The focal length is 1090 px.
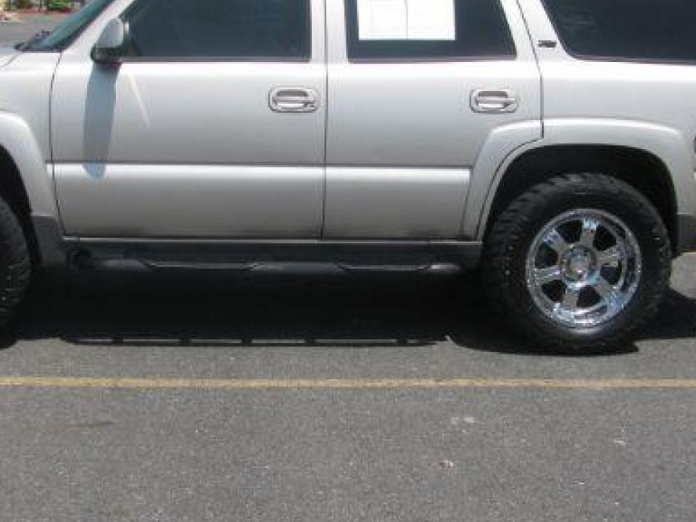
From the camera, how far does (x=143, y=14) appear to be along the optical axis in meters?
5.34

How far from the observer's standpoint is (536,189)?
5.53 metres

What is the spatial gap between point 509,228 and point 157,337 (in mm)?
1927

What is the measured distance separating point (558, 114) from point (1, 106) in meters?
2.72

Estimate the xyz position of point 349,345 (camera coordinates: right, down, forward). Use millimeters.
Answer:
(5, 443, 5785)

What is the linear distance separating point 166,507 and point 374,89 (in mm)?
2351

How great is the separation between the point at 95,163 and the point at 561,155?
2.34 metres

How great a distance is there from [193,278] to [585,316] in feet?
8.40

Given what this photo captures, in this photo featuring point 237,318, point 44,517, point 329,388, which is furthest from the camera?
point 237,318

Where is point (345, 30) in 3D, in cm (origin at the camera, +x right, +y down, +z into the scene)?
(-1, -114, 537)

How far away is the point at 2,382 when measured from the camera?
5.07m

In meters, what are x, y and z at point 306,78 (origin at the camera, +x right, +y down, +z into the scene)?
(-0.20, -0.89, 5.29)

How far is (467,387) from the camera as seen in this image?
205 inches

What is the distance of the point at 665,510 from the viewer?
4020 millimetres

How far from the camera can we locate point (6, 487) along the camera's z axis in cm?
399

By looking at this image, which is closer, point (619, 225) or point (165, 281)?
point (619, 225)

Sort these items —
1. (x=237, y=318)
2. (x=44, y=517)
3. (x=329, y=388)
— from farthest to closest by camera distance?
(x=237, y=318)
(x=329, y=388)
(x=44, y=517)

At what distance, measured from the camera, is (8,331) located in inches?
229

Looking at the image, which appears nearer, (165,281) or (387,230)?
(387,230)

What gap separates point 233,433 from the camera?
14.9ft

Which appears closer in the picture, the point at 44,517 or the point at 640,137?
the point at 44,517

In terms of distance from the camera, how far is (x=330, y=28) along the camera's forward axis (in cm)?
535

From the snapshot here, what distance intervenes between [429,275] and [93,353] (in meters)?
1.76
